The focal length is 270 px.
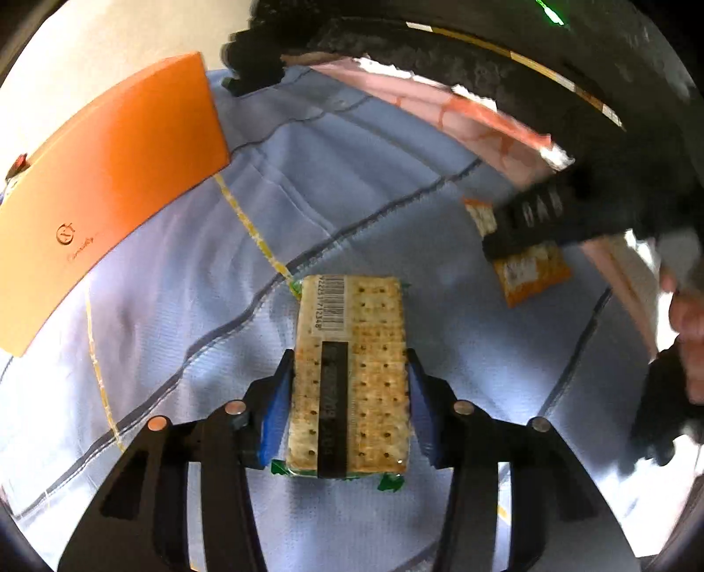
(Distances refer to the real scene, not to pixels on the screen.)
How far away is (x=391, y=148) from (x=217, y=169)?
150 mm

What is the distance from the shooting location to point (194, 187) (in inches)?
7.32

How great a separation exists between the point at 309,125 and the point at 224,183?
0.359ft

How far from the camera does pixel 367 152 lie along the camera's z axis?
203mm

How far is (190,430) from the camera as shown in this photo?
0.067 m

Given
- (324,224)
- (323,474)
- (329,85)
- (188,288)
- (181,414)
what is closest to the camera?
(323,474)

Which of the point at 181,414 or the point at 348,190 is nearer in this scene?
the point at 181,414

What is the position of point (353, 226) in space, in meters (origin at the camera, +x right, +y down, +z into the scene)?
(0.004, -0.039, 0.159)

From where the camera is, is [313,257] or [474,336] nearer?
[474,336]

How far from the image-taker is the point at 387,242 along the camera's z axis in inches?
6.03

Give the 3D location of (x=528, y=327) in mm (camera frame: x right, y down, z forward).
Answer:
(103, 20, 127)

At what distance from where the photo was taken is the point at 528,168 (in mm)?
209

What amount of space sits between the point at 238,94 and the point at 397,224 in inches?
13.86

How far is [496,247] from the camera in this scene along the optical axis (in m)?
0.135

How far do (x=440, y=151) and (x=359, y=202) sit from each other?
108 mm

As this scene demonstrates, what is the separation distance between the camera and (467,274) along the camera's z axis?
14.3cm

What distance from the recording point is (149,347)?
0.389 ft

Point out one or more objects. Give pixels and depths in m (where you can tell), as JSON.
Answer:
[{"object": "blue striped cloth", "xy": [185, 273], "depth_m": 0.143}, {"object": "clear-wrapped rectangular cracker pack", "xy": [352, 374]}]
